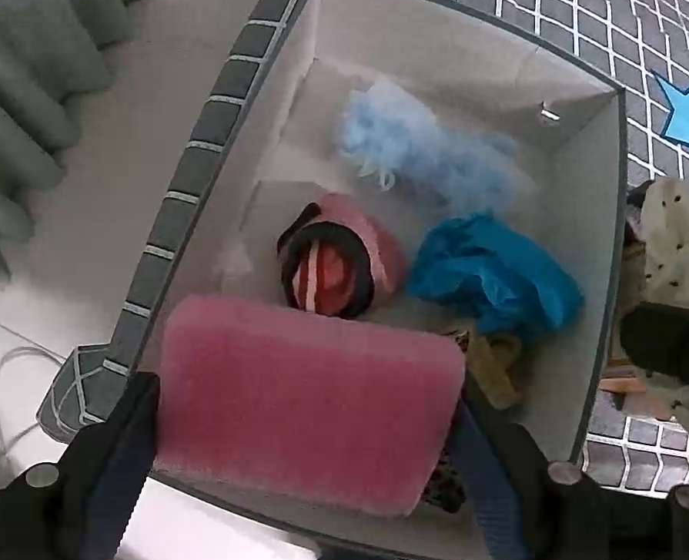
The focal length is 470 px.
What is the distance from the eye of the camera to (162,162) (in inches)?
33.29

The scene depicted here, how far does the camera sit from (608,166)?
0.245 m

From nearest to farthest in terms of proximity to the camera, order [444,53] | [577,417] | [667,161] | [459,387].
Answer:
1. [459,387]
2. [577,417]
3. [444,53]
4. [667,161]

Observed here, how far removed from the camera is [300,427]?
10.0 cm

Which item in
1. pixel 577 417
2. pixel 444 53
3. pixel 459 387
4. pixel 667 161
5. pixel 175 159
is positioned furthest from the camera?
pixel 175 159

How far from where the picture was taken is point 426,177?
27.8 cm

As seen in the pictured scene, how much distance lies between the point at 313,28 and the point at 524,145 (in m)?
0.174

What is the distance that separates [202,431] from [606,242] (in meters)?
0.223

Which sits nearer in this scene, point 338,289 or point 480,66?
point 338,289

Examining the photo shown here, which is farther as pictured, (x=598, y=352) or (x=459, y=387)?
(x=598, y=352)

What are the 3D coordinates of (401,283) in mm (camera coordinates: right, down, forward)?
(34, 2, 282)

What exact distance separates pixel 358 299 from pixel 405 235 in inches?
2.56

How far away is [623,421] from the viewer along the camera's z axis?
0.987ft

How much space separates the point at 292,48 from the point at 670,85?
40.2cm

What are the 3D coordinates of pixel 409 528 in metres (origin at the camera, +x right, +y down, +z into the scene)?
(0.034, 0.123, 0.211)

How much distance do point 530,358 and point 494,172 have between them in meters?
0.114

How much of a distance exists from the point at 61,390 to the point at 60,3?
2.238ft

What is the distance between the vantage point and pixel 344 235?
25.3cm

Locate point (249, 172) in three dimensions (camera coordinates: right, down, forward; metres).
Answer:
(-0.054, -0.061, 0.261)

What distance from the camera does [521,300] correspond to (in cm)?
22.8

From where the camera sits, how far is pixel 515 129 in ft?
1.054

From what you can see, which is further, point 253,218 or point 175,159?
point 175,159

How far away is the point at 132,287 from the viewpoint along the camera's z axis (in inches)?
10.78
